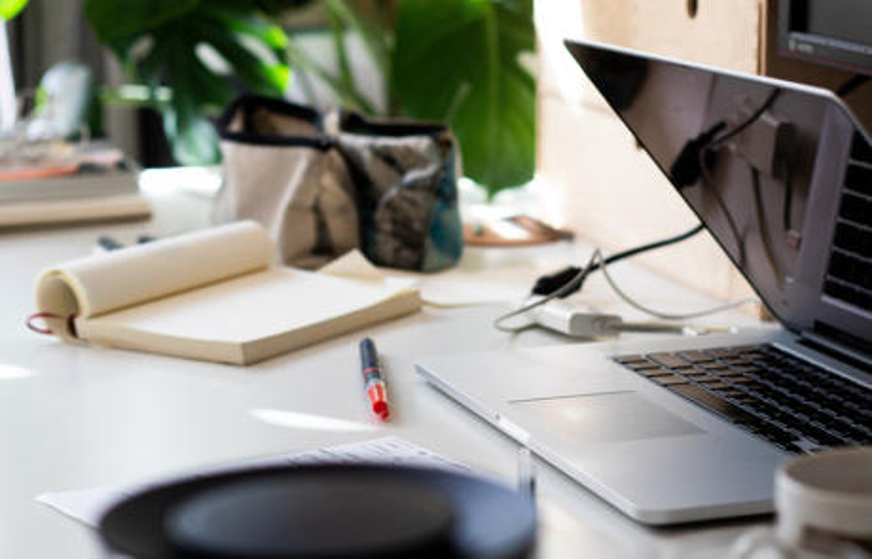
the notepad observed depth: 154 cm.
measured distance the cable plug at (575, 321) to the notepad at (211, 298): 27 cm.
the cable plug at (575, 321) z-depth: 147 cm.
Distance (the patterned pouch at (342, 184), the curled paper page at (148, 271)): 21 cm.
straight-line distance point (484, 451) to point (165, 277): 36 cm.
